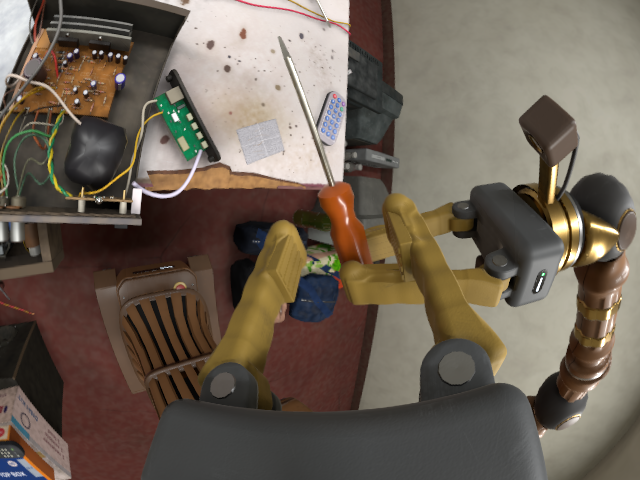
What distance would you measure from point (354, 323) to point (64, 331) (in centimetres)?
189.8

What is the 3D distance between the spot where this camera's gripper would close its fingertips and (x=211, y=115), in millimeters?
195

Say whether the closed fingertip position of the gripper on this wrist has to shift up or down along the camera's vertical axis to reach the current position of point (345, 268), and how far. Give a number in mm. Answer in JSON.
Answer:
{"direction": "down", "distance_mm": 21}

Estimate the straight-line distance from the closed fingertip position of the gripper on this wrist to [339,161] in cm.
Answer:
25.8

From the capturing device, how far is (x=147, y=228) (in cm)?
78.1

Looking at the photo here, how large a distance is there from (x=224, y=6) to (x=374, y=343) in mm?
2249

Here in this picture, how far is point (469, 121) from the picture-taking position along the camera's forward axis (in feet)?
4.11

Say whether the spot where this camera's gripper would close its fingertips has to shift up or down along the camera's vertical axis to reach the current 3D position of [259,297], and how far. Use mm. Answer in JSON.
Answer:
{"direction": "down", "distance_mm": 28}

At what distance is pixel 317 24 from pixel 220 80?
19.6 centimetres

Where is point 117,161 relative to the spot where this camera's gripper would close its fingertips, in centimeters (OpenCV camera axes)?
(-17.6, -5.9, 1.1)

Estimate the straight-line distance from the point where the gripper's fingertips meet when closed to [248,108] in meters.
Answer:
0.20

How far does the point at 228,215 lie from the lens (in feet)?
3.36

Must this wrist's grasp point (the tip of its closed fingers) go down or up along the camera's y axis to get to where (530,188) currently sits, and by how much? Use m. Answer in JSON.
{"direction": "up", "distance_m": 0.030}

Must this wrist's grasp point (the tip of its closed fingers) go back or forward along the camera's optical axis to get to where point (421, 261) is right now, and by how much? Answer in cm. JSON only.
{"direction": "back", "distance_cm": 5.0}

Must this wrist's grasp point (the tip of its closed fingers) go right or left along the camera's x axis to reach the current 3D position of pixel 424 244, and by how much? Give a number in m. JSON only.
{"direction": "right", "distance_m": 0.028}

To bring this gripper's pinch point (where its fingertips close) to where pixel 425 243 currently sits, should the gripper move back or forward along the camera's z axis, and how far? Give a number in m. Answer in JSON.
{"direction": "back", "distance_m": 0.045}

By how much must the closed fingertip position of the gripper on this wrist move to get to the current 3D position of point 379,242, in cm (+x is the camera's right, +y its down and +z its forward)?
(3.0, 0.6, 3.6)

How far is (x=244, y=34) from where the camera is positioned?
21.2 centimetres

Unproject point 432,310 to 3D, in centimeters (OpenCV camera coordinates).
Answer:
(3.5, 2.2, 7.0)

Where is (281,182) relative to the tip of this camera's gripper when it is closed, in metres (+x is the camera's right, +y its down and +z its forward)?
(-0.060, -0.067, 0.167)
